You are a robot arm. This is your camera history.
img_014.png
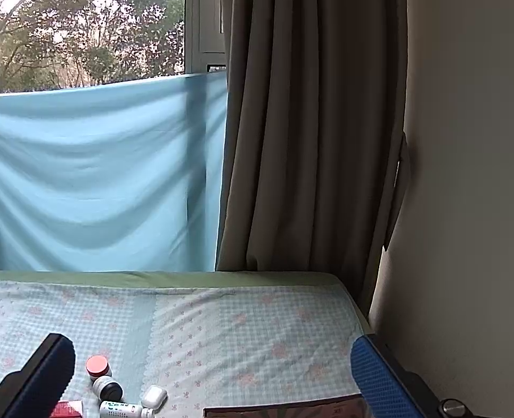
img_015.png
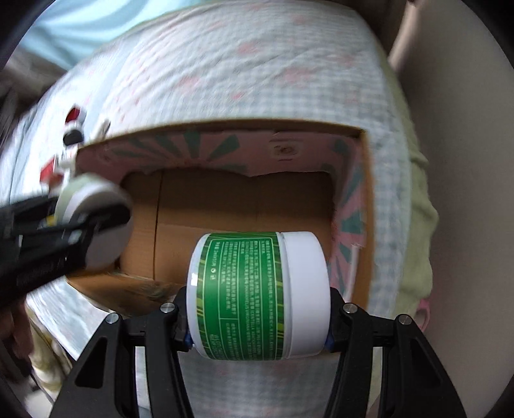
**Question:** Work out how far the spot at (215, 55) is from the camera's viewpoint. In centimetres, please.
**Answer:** 25.0

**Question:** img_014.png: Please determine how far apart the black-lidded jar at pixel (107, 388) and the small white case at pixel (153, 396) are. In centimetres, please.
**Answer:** 10.0

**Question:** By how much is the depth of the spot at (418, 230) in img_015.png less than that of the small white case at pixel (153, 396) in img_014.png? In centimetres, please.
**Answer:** 36.8

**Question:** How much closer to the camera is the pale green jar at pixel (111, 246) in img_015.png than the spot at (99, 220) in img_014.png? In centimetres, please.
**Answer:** 102.5

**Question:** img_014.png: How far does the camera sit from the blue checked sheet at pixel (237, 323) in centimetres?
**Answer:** 82.7

